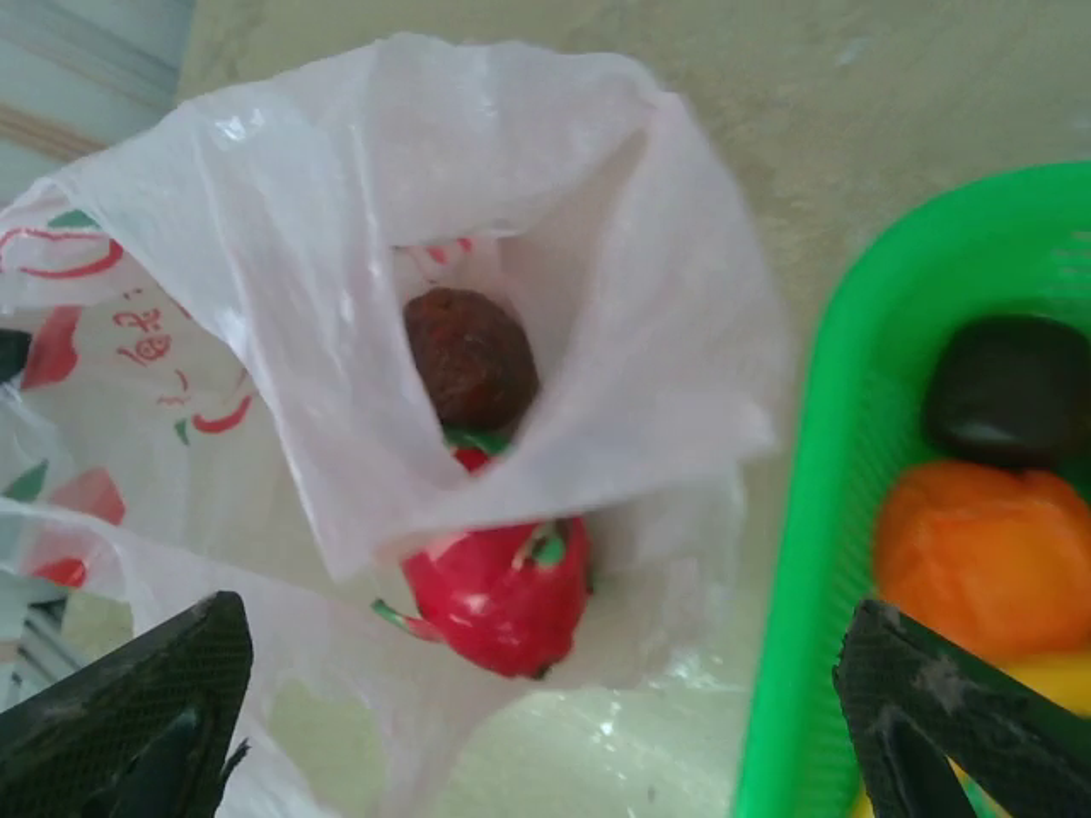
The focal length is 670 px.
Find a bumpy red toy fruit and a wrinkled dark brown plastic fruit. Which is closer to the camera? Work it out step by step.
Bumpy red toy fruit: at (498, 592), depth: about 29.4 cm
Wrinkled dark brown plastic fruit: at (1010, 391), depth: about 23.5 cm
Depths: 23.5 < 29.4
Closer to the camera: wrinkled dark brown plastic fruit
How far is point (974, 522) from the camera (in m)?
0.225
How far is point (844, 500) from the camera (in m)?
0.232
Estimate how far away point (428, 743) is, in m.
0.420
